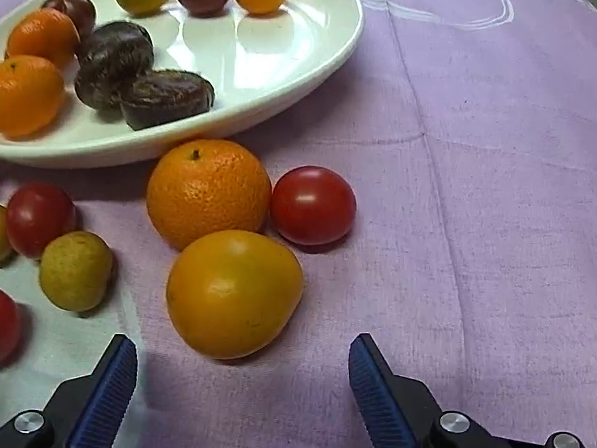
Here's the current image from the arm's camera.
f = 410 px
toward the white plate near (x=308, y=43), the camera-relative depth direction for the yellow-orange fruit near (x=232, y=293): farther
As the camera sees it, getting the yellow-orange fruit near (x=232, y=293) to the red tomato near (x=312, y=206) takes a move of 1.0 inches right, 1.0 inches up and 1.1 inches forward.
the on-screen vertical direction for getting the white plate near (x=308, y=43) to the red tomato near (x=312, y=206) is down
